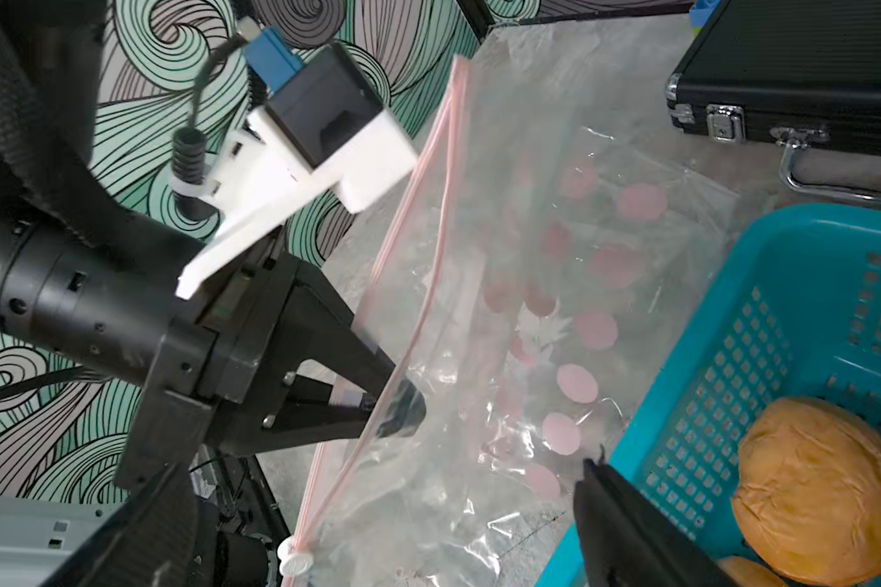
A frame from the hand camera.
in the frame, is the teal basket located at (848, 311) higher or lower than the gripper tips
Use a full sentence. In the frame, the teal basket located at (848, 311) appears higher than the gripper tips.
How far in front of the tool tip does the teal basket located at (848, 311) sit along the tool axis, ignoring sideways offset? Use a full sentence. The axial distance from the jaws to the teal basket located at (848, 311) is 15.6cm.
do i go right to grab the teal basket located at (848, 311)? Yes.
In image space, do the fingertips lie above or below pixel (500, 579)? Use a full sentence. In the photo, the fingertips are above pixel (500, 579).
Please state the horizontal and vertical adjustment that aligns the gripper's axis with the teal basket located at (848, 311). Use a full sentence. To center the teal basket located at (848, 311) on the tool axis, the gripper moves 27.4cm to the right and 6.4cm down.
